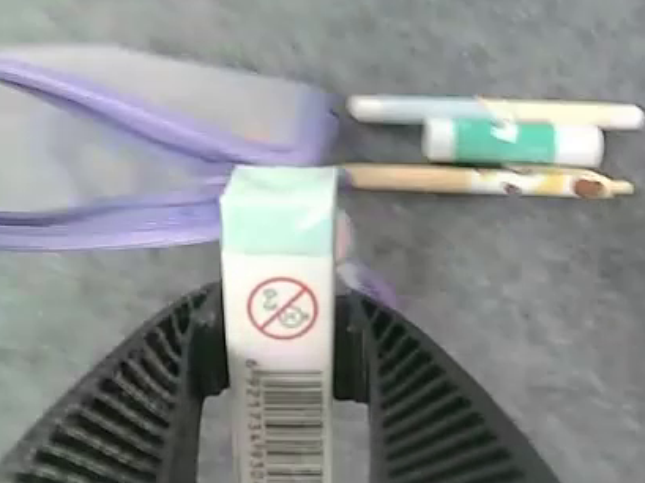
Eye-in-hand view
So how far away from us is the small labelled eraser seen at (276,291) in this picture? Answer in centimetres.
11.8 centimetres.

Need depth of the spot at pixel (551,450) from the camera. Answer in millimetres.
323 millimetres.

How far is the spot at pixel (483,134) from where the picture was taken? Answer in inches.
13.3 inches.

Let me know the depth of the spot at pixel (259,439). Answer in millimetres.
131 millimetres.

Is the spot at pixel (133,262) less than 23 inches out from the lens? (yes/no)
Yes.

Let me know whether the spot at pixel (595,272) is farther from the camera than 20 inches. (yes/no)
No.

